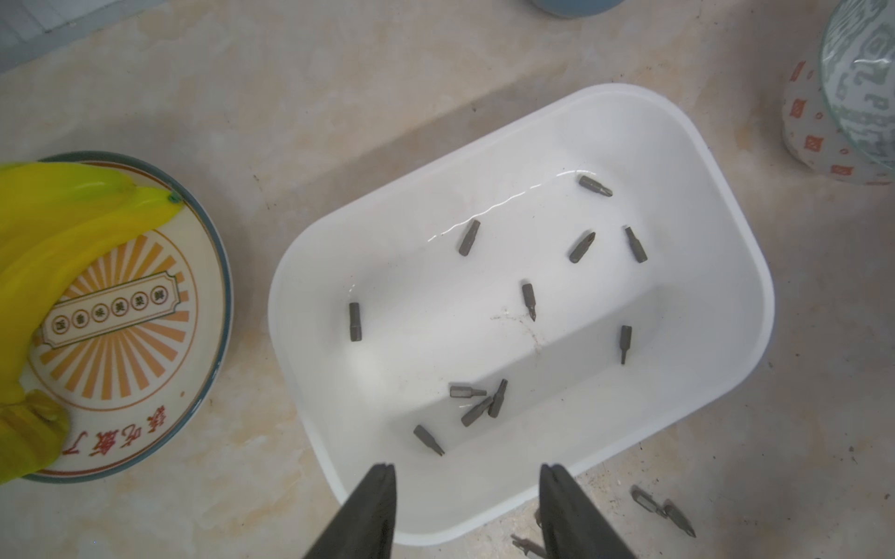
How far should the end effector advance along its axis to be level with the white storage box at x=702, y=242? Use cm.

It's 10.0 cm.

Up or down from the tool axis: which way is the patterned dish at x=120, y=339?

It's down in the gripper's frame.

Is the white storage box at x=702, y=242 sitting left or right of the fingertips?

For the white storage box at x=702, y=242, it's right.

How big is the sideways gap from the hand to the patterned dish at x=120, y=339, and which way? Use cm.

That's 22.5 cm to the left.

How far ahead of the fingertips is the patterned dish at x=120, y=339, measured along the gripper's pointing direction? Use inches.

That'd be 4.4 in.

